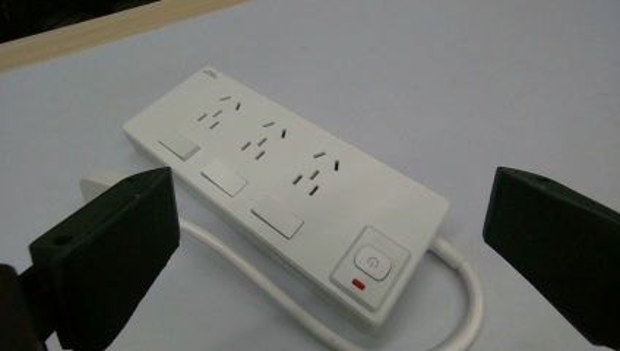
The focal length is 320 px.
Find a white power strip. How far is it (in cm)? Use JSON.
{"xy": [293, 189], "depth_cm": 19.2}
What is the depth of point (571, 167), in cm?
22.3
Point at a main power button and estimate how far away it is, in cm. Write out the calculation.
Location: (370, 263)
Endpoints: (358, 251), (388, 274)
Apparent size = sqrt((388 - 358)**2 + (274 - 251)**2) = 38 px
Physical size ~ 1.9 cm
Distance from the camera = focal length * physical size / apparent size = 320 * 1.9 / 38 = 16.0 cm
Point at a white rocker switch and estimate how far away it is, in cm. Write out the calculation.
Location: (277, 217)
Endpoints: (257, 201), (297, 230)
Apparent size = sqrt((297 - 257)**2 + (230 - 201)**2) = 49 px
Physical size ~ 3.0 cm
Distance from the camera = focal length * physical size / apparent size = 320 * 3.0 / 49 = 19.6 cm
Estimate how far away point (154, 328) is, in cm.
17.4
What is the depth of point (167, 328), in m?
0.17
